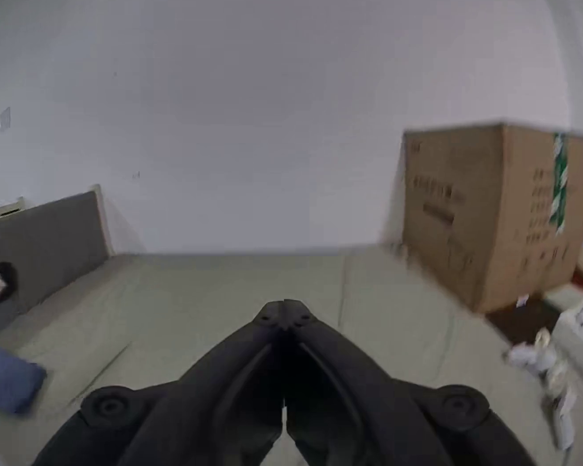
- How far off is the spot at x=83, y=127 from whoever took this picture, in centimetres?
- That's 95.4 cm.
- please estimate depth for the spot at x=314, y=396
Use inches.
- It's about 3.0 in away.
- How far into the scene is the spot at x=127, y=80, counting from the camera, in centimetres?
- The spot at x=127, y=80 sits about 88.4 cm away.
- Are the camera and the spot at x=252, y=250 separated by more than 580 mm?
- Yes
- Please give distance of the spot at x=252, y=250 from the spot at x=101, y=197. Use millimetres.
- My estimate is 865 mm.
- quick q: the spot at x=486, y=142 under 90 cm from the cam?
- Yes
